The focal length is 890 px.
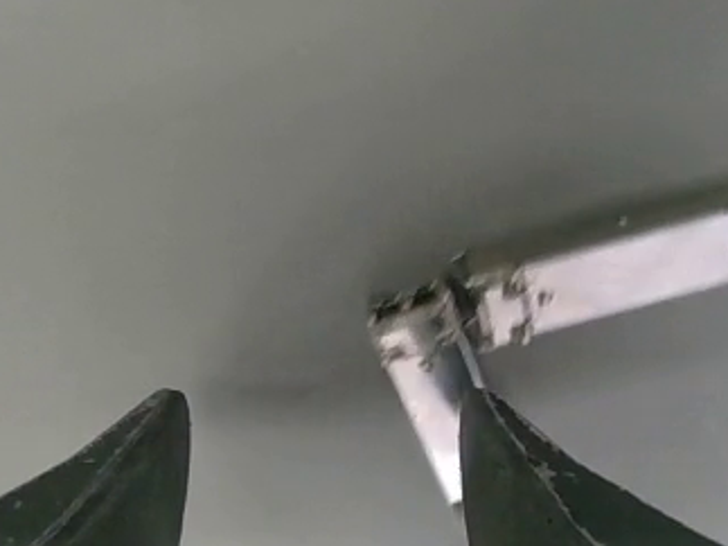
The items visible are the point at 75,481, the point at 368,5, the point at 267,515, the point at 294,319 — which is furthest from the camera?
the point at 267,515

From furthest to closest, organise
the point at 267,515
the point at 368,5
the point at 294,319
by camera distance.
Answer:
1. the point at 267,515
2. the point at 294,319
3. the point at 368,5

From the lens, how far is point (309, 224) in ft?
0.477

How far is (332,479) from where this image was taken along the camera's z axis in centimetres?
17.2

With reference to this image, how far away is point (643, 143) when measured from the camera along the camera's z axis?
14.2 cm

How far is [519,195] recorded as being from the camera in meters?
0.145

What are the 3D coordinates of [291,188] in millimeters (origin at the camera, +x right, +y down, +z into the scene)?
(-12, -13, 142)

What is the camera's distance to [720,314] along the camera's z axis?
0.159 metres

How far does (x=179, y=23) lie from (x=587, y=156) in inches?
2.62

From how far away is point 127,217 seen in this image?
0.143 metres

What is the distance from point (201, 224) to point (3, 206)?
0.032 metres

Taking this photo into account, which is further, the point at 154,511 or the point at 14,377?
the point at 14,377

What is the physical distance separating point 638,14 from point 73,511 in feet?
0.339

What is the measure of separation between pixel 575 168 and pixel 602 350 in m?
0.037

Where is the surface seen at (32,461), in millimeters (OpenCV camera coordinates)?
(-63, 36, 166)

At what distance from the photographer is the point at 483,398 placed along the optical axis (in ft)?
0.459

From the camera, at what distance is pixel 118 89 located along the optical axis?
13.3cm

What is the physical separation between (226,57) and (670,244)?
77 millimetres

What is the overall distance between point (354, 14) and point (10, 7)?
1.95 inches

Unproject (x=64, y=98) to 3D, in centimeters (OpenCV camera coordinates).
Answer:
(-4.5, -2.6, 13.3)

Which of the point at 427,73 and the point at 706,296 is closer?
the point at 427,73

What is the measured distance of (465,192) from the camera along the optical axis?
144 millimetres

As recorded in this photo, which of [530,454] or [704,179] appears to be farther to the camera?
[704,179]
